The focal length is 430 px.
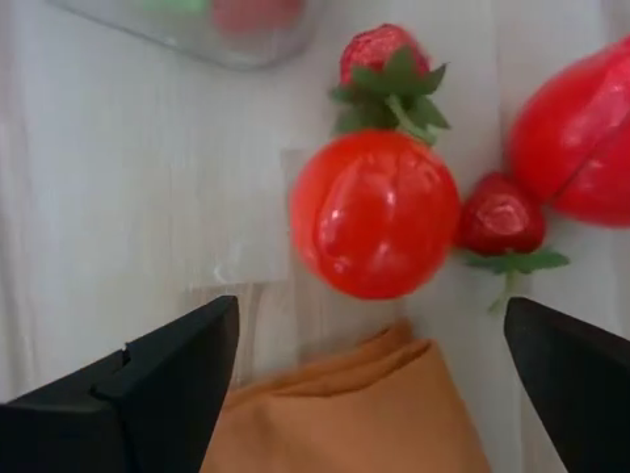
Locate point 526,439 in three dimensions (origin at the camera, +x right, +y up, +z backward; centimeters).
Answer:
(8.7, -8.3, -16.8)

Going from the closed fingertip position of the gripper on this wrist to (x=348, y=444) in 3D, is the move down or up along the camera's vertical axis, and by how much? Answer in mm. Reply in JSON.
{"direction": "down", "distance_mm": 52}

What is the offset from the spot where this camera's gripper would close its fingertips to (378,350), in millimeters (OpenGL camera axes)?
(8, -22, -48)

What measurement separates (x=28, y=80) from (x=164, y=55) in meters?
0.048

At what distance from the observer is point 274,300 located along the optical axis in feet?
0.527

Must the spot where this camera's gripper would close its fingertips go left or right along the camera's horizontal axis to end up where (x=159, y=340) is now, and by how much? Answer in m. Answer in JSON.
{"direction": "left", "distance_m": 0.044}

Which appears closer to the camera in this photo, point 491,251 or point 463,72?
point 491,251

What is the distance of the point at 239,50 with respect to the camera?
0.157m

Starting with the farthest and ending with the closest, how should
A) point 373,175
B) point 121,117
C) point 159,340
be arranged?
point 121,117 > point 373,175 > point 159,340

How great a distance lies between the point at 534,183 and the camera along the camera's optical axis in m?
0.140

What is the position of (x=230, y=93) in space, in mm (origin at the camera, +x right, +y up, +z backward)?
(-31, 52, -158)

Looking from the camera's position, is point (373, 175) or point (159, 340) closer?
point (159, 340)

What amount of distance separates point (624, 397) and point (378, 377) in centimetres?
8.3

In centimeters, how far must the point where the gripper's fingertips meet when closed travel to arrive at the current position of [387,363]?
4.4

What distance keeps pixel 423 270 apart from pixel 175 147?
9.8cm

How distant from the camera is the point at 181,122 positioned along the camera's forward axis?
0.515ft

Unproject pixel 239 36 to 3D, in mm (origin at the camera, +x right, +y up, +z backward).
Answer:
(-27, 73, -156)

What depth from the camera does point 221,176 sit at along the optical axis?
0.158m

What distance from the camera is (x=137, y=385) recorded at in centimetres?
6.3

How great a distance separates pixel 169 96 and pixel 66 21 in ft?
0.142

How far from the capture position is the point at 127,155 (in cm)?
15.6

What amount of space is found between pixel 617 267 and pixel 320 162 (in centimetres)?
13.4

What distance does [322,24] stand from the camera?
0.160 m

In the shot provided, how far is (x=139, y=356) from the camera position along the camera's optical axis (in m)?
0.072

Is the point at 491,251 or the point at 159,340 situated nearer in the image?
the point at 159,340

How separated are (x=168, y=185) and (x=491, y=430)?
15.8 centimetres

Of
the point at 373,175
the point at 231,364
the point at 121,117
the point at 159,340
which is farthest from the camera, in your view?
the point at 121,117
